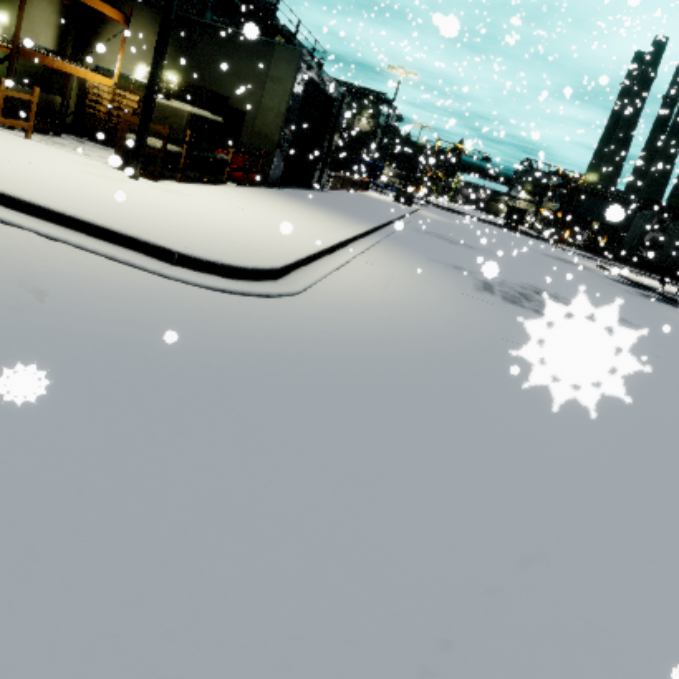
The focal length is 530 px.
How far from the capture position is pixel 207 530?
2.81m

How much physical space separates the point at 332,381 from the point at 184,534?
7.69ft

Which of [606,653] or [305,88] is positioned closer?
[606,653]

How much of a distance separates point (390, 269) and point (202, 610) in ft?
32.2

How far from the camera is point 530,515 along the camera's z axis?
12.3ft

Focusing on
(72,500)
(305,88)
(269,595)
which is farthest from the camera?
(305,88)

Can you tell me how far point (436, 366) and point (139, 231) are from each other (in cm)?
420

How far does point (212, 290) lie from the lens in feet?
21.3

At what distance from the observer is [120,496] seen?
287 centimetres

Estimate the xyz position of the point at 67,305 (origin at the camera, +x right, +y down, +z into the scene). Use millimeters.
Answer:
(-2388, -335, 4841)

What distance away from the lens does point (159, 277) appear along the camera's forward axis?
6.38m

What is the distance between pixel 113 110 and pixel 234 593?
1845 cm

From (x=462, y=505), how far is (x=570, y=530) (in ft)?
2.57

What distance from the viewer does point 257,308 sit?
6356 millimetres

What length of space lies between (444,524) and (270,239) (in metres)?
6.91

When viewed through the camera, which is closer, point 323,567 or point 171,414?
point 323,567

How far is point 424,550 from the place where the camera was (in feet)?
10.2

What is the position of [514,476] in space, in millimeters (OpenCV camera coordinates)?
(1376, 1039, 4213)

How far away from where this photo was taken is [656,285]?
3615 centimetres

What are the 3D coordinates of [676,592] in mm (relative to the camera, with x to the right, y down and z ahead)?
(2108, 1548, 3384)

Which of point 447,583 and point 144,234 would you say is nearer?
point 447,583

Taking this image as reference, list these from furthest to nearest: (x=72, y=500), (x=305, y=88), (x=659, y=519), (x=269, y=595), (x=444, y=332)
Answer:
(x=305, y=88) → (x=444, y=332) → (x=659, y=519) → (x=72, y=500) → (x=269, y=595)

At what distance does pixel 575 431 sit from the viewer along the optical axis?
18.0 feet
